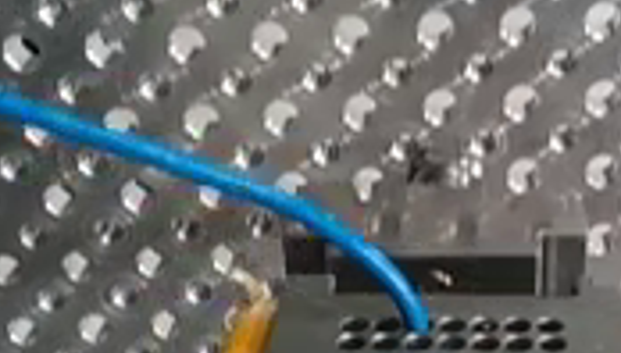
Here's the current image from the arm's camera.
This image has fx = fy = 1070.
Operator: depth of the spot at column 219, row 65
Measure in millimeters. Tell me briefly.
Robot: Maybe 267 mm.
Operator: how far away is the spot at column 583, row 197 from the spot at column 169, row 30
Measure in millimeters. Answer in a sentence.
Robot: I get 111 mm.
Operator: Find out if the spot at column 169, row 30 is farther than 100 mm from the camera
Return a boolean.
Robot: true
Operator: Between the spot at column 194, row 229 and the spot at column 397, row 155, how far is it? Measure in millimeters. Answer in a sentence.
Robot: I get 59 mm.
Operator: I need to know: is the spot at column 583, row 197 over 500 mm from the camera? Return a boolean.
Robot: false
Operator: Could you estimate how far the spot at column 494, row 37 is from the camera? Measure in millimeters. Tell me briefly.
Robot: Close to 255 mm.
